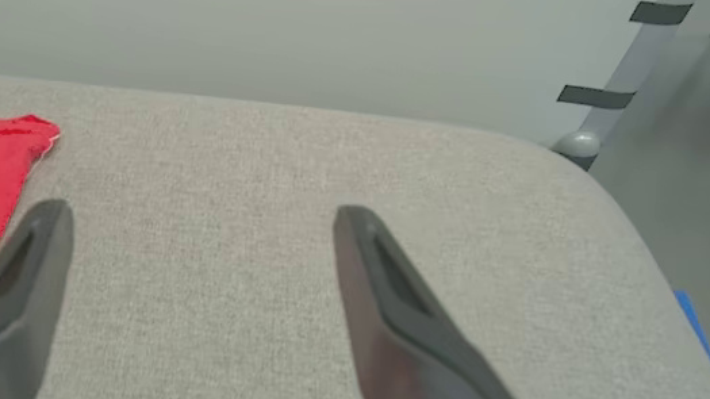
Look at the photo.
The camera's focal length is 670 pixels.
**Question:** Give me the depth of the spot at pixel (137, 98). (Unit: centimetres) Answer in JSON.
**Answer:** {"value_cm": 44.2}

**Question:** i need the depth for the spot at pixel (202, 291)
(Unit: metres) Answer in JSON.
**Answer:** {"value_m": 0.325}

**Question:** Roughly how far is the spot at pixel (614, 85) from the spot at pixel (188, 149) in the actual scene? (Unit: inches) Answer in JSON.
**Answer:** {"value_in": 18.2}

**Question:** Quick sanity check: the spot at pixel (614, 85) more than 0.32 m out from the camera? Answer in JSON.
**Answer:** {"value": true}

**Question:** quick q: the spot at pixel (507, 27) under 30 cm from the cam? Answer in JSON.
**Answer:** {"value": false}

